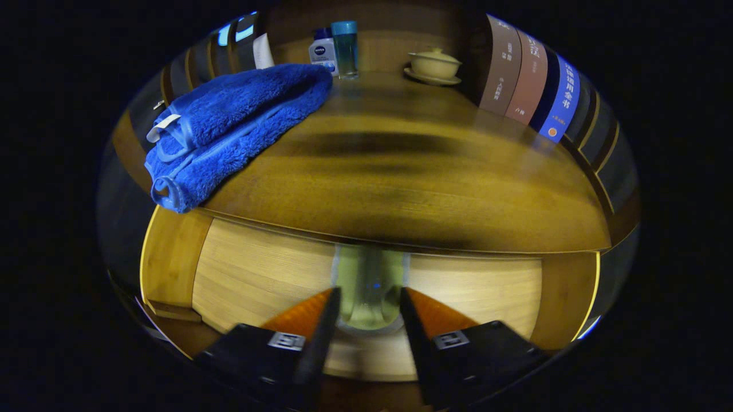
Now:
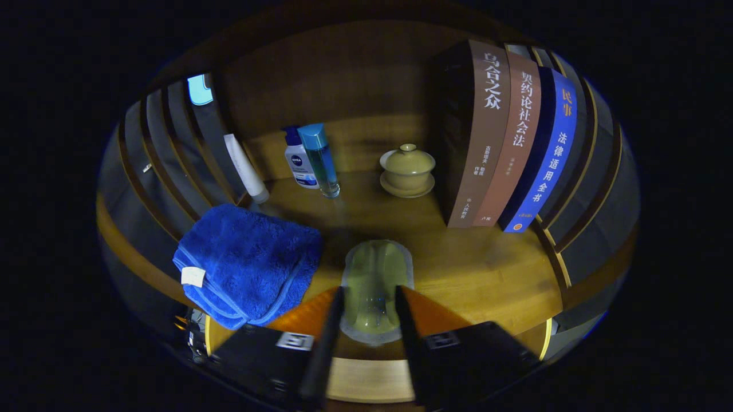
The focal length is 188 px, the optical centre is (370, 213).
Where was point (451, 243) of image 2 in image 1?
[484, 120]
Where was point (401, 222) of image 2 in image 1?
[426, 97]
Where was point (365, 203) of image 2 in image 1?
[386, 85]
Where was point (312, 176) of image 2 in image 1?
[333, 63]
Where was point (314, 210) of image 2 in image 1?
hidden
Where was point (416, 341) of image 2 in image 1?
on the gripper
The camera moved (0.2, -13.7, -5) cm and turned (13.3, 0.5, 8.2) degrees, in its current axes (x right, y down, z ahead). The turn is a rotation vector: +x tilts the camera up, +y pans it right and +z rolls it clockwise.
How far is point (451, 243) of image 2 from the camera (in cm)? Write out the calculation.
Same point in image 1: (484, 120)
Lens distortion: too large to triangulate
Depth by eye ≈ 22.4 cm
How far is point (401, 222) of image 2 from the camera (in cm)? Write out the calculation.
Same point in image 1: (426, 97)
Lens distortion: too large to triangulate
Depth by eye ≈ 25.8 cm
